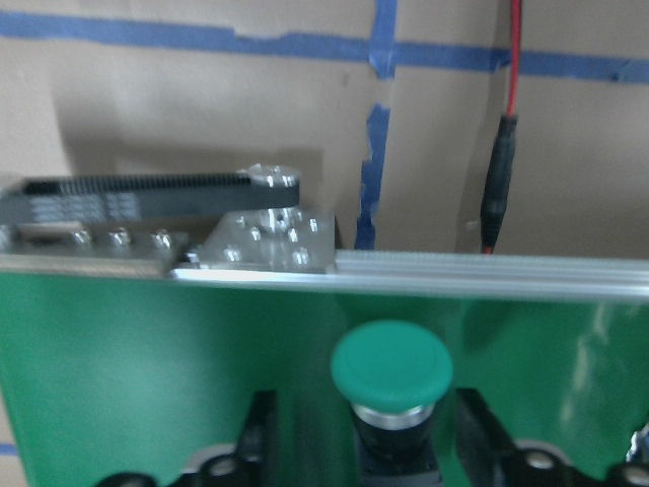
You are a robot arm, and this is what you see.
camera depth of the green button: 16.2 cm
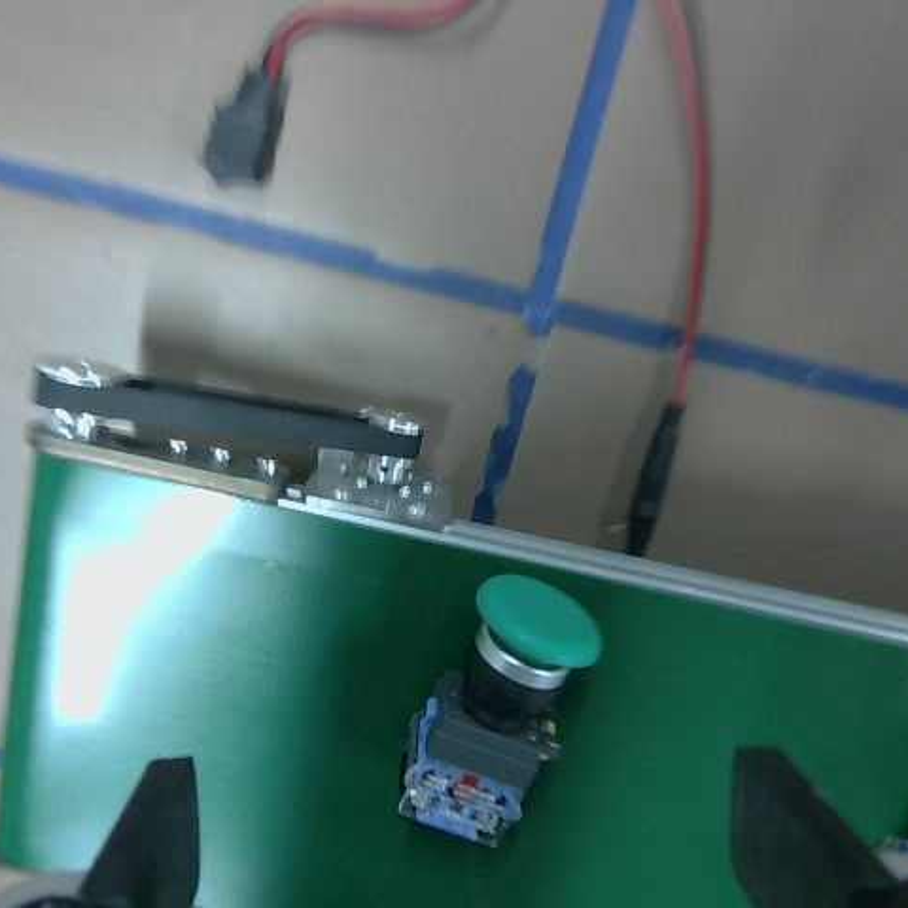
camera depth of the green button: 25.5 cm
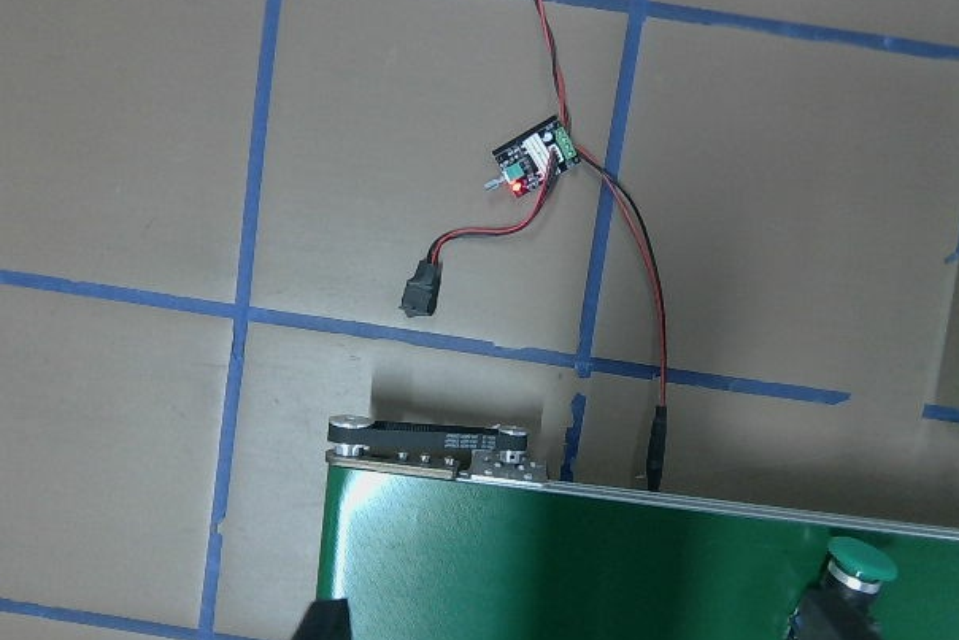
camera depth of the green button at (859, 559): 42.2 cm
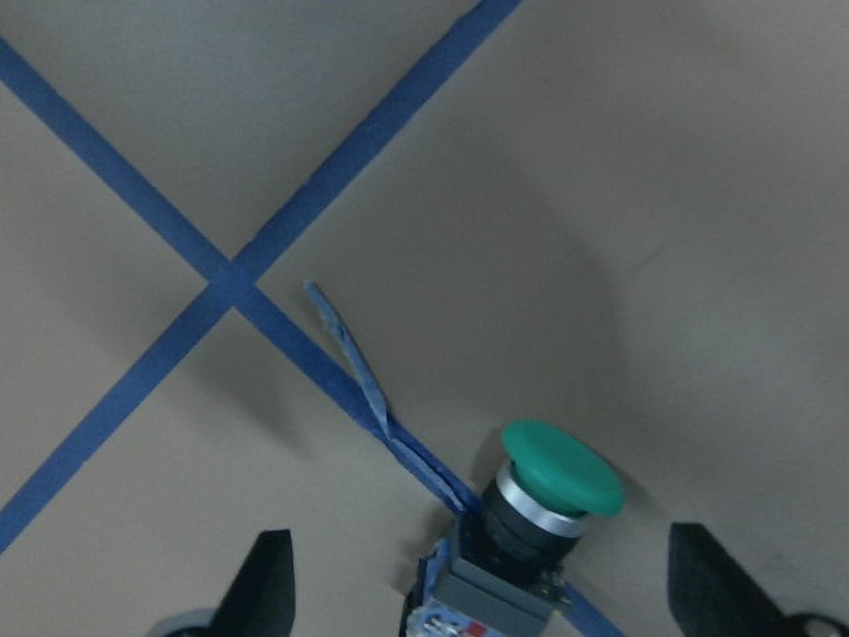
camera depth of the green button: 17.3 cm
